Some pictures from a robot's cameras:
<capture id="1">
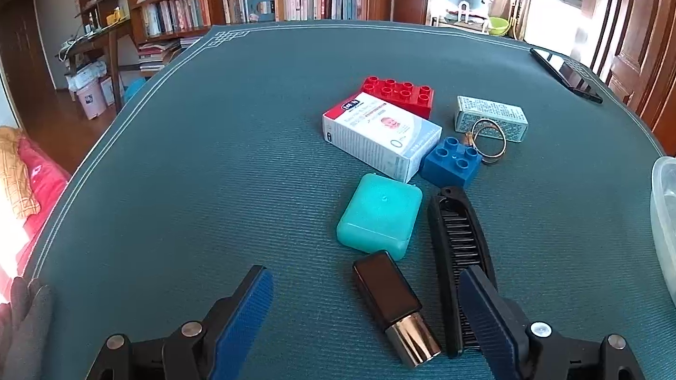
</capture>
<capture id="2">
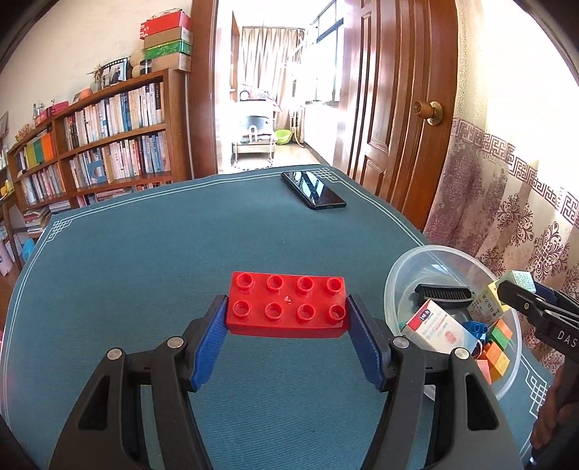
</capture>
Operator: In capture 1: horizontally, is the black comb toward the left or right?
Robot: right
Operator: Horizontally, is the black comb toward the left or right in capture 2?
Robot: right
